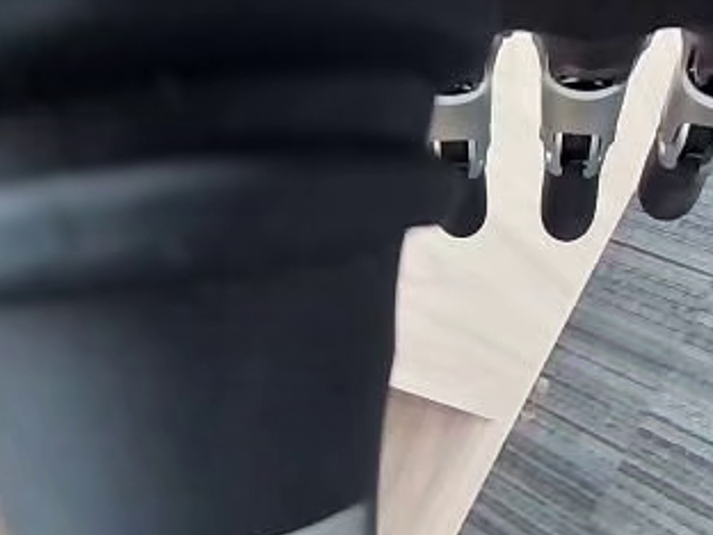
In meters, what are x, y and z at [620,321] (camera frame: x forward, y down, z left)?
(0.640, 0.049, -0.255)

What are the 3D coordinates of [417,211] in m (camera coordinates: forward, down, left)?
(0.063, -0.005, -0.006)

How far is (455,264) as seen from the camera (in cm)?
50.3

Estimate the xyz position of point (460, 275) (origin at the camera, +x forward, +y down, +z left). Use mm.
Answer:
(512, 6, -77)

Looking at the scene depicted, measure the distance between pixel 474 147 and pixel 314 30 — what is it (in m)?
0.098

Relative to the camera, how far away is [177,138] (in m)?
0.054

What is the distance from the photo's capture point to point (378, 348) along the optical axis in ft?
0.213

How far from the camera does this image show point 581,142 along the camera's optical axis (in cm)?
16.1

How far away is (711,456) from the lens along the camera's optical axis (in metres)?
0.548

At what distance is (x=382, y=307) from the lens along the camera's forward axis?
0.064 metres

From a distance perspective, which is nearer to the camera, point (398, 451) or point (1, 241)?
point (1, 241)

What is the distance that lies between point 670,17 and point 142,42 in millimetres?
55

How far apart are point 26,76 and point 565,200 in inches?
5.92

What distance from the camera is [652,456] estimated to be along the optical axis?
579mm

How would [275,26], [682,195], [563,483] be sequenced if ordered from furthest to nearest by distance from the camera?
[563,483], [682,195], [275,26]

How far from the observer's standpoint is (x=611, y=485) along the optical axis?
0.591m

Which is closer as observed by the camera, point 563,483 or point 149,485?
point 149,485

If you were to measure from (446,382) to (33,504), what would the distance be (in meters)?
0.511

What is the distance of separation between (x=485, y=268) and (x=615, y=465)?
237 mm

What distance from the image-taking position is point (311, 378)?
6.0 cm

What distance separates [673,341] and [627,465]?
12.3 cm

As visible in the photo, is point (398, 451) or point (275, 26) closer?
point (275, 26)

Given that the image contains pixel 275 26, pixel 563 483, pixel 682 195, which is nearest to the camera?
pixel 275 26
